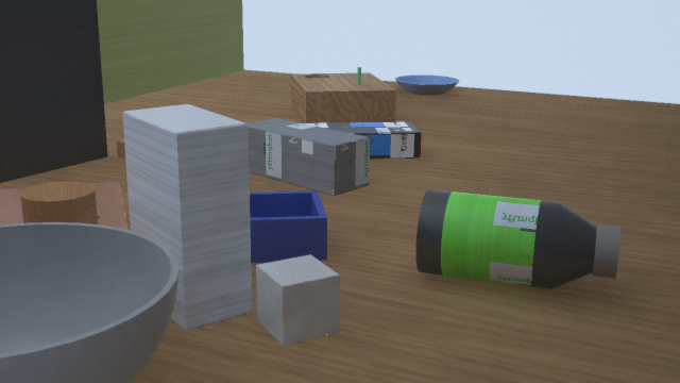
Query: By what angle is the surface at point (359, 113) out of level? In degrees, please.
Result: 90
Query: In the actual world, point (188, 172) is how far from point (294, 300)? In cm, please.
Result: 8.3
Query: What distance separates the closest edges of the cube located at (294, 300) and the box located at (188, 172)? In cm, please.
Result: 1.0
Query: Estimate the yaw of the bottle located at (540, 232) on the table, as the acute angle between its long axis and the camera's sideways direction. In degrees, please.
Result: 18
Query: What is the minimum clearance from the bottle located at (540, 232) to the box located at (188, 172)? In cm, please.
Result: 10.2
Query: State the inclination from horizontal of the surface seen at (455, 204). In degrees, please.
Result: 27
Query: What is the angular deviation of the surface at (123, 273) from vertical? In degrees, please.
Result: 18
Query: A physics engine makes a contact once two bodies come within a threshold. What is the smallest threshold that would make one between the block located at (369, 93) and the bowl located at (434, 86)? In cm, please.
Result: 8.4
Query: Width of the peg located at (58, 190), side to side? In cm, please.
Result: 4.0
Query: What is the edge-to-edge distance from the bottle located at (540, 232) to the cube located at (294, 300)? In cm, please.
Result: 7.0
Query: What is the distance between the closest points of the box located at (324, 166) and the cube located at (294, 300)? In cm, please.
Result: 21.6
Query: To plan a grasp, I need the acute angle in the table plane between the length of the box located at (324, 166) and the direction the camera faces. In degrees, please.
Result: 48
